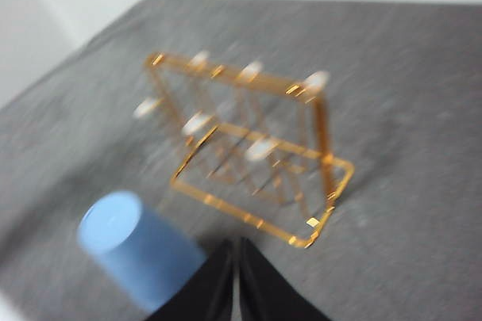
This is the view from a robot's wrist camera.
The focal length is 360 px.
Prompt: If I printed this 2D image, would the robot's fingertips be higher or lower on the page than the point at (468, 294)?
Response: higher

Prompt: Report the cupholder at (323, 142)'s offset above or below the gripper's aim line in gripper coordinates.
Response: 3.2 cm down

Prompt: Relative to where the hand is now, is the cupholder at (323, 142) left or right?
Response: right

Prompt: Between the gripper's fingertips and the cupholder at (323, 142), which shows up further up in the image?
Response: the cupholder at (323, 142)

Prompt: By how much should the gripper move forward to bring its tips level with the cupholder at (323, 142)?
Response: 22.4 cm

